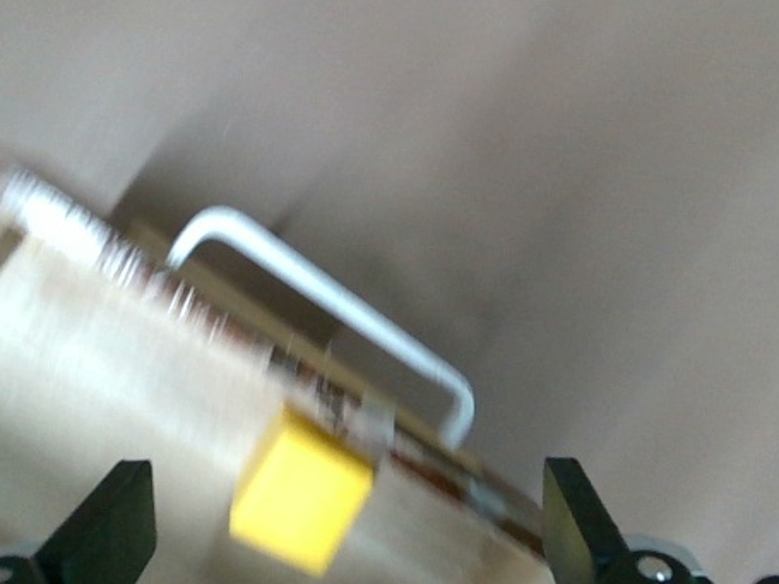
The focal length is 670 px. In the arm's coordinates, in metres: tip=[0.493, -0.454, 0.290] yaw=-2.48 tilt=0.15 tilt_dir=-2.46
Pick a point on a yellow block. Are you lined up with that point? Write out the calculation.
Yellow block: at (303, 490)
Going straight down, the gripper lands at: (311, 280)
Offset right in the picture ≈ -0.011 m
Offset up in the picture ≈ -0.064 m
Picture right, in the arm's axes = (cos(yaw), sin(yaw)) = (cos(-2.48), sin(-2.48)) = (-0.789, -0.614)
Picture up, in the arm's axes = (-sin(yaw), cos(yaw)) = (0.614, -0.789)
Move = offset right × picture right + offset up × picture up = -0.011 × (-0.789, -0.614) + (-0.064) × (0.614, -0.789) = (-0.031, 0.057) m
Goal = tip + move = (0.493, -0.454) + (-0.031, 0.057) = (0.462, -0.397) m
Distance to move = √((-0.031)² + 0.057²) = 0.065 m
Lined up (within 0.02 m)? 0.065 ≥ 0.02, so no
